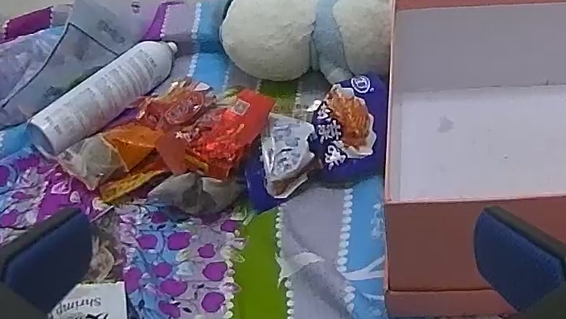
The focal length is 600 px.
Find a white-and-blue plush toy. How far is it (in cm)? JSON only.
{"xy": [280, 31], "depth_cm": 66.8}
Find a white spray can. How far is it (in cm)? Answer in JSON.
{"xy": [142, 68], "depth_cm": 72.3}
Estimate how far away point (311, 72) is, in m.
0.721
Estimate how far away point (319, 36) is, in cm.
66.7
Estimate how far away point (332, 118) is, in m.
0.558
